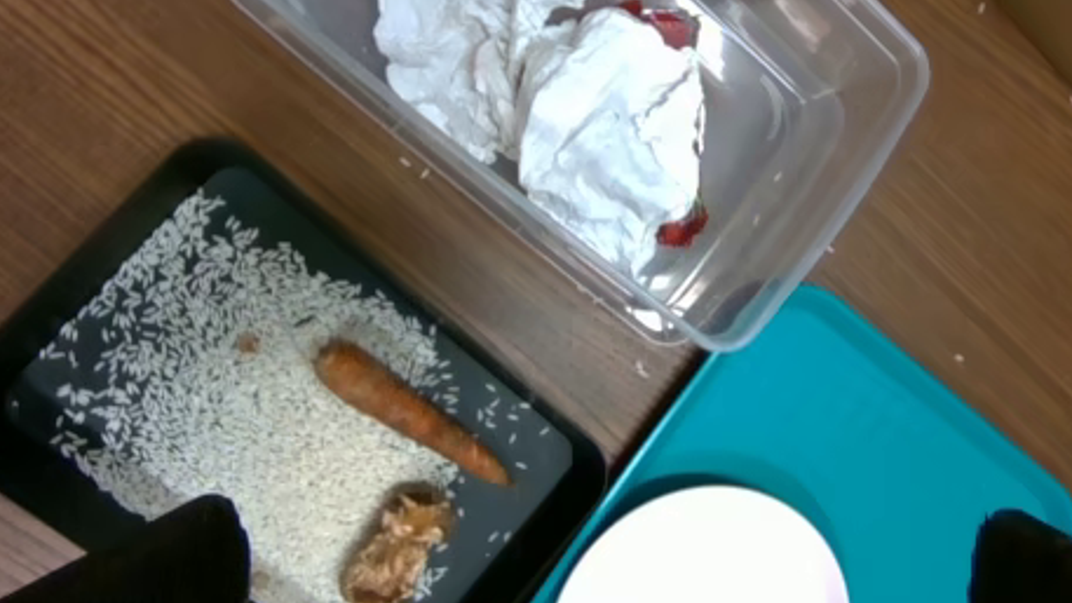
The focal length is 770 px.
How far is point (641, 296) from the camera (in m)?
0.365
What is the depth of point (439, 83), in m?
0.400
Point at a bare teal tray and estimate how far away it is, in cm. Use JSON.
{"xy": [815, 421], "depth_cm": 47.5}
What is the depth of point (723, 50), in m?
0.454
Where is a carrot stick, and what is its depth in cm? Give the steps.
Pixel: (357, 376)
Edges: (321, 351), (499, 485)
Size in pixels = √((499 - 321)² + (485 - 351)²) = 223 px
Actual size ≈ 11.9 cm
Distance from the camera = focal length × actual size / size in pixels = 770 × 11.9 / 223 = 41.1 cm
